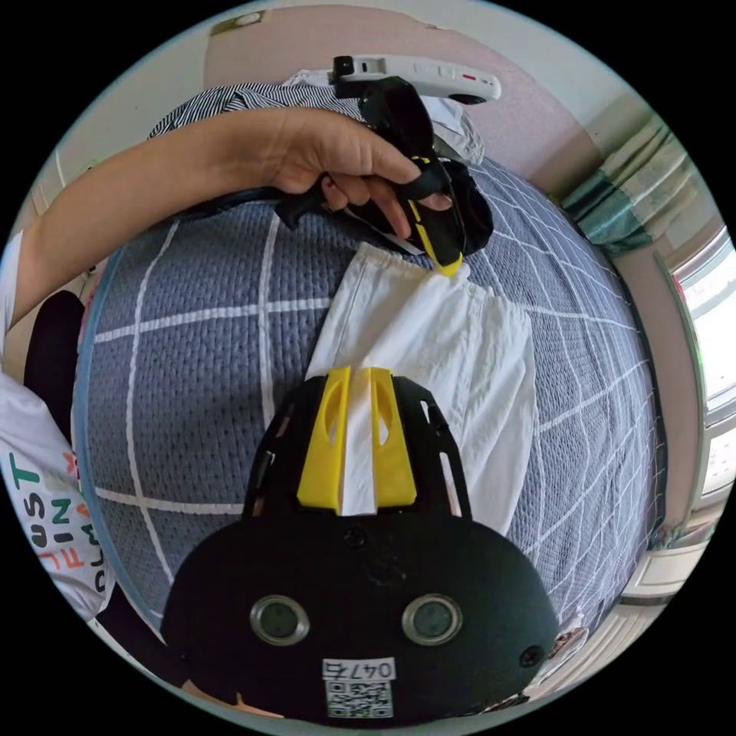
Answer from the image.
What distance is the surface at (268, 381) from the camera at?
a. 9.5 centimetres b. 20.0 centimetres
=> b
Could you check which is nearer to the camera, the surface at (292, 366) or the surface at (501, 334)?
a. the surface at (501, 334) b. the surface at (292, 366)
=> b
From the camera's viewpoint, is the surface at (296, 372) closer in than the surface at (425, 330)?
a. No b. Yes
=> b
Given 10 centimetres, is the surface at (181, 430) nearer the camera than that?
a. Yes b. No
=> b
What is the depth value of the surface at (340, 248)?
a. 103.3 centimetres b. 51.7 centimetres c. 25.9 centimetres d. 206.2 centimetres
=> c
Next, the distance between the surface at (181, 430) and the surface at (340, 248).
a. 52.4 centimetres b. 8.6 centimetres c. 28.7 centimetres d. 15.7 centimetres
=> c
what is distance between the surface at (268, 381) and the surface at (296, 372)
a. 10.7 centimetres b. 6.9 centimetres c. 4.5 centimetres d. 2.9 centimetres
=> d
